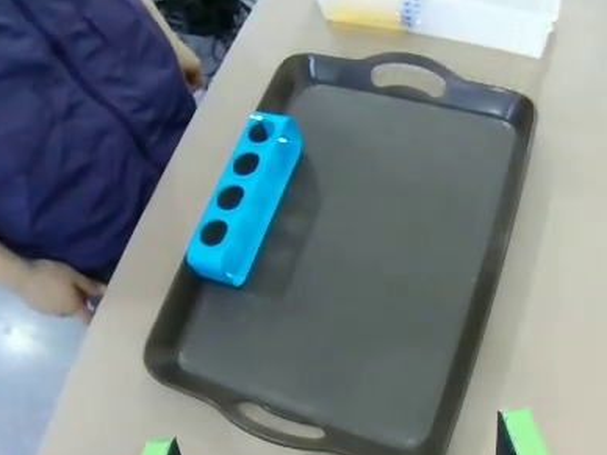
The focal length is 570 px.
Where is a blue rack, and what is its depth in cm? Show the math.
Location: (232, 229)
Endpoints: (210, 278), (281, 116)
Size in the image = sqrt((281 - 210)^2 + (278 - 116)^2) = 177 px
True size: about 17.2 cm
Distance = focal length * true size / size in the image = 570 * 17.2 / 177 = 55.4 cm
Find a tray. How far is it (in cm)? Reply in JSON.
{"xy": [343, 349], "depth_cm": 50.4}
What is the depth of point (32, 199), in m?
0.608
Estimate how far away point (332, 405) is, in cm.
48.8
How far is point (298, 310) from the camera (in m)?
0.527
